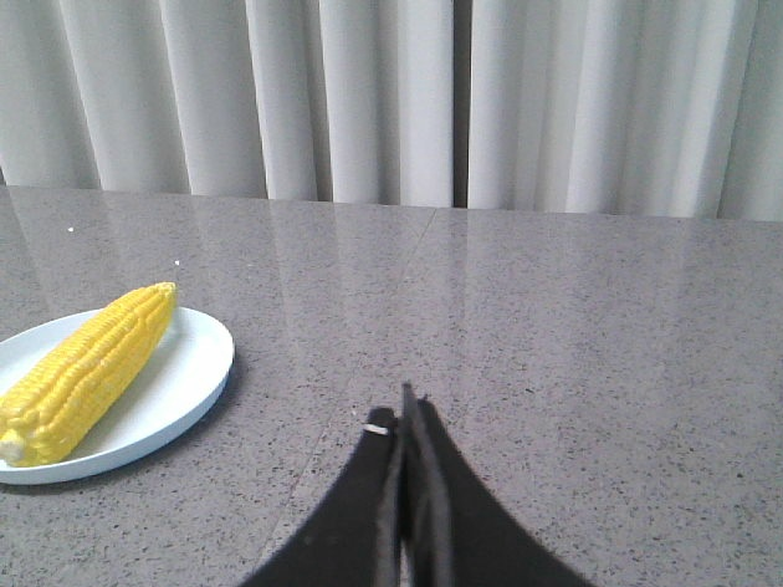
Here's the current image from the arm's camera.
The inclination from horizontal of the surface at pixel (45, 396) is 12°.
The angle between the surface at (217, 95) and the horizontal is 89°.
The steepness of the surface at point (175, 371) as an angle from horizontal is 3°.
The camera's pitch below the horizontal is 27°.
